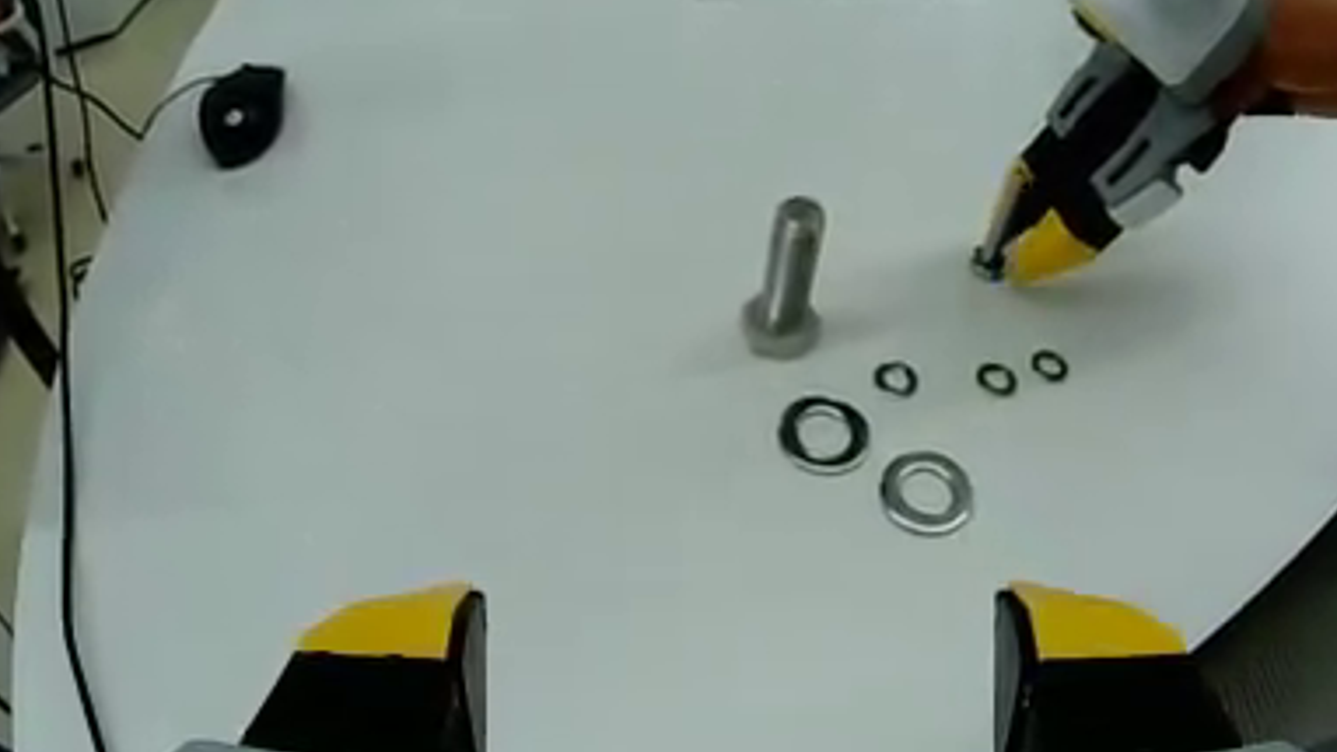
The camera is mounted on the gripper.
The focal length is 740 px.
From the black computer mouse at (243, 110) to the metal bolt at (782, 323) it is 34.1 cm.
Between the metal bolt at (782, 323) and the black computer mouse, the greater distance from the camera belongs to the black computer mouse.
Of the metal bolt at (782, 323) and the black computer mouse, the black computer mouse is less tall.
